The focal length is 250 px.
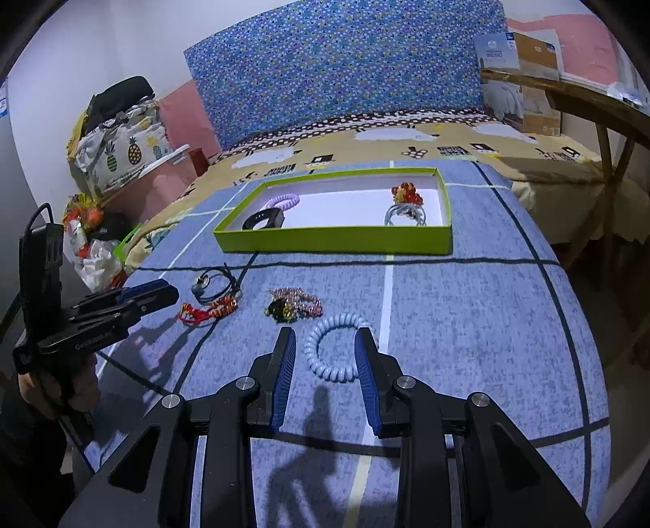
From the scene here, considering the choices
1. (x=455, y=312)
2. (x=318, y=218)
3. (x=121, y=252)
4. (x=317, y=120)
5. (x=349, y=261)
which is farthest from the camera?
(x=317, y=120)

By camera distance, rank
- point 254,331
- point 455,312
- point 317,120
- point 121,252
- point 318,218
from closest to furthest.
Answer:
point 455,312 < point 254,331 < point 318,218 < point 121,252 < point 317,120

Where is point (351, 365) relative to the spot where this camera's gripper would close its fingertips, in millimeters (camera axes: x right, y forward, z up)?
(18, 33, -27)

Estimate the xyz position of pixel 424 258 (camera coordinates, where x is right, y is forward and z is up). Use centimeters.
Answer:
(9.5, 22.2, 1.4)

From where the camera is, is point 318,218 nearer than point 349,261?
No

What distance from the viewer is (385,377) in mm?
81

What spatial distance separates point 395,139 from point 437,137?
0.16m

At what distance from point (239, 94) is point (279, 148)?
24.15 inches

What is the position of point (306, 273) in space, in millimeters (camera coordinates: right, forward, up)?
(-16, 244, -1)

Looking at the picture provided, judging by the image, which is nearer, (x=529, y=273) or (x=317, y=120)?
(x=529, y=273)

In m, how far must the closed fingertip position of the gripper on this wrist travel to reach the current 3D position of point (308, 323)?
0.07

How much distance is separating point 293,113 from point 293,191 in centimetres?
117.4

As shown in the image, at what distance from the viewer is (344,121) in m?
1.19

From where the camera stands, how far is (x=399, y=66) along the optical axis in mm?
963

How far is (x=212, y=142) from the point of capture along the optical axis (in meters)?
1.37

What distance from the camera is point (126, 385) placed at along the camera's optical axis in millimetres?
177

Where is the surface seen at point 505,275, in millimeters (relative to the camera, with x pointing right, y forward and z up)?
(162, 180, -3)

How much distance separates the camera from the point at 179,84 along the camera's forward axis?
1.09 metres

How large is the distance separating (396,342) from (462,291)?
0.07 meters

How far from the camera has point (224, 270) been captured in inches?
11.10

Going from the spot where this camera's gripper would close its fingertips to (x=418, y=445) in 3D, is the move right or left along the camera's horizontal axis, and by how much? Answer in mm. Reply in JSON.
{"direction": "right", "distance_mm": 24}

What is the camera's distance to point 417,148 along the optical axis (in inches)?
26.72

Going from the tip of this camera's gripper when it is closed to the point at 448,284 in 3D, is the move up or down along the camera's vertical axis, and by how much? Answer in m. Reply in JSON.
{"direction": "up", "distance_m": 0.027}

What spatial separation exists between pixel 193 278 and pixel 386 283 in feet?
0.76

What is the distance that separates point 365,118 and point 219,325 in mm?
1339

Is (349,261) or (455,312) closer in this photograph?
(455,312)

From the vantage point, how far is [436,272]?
0.20m
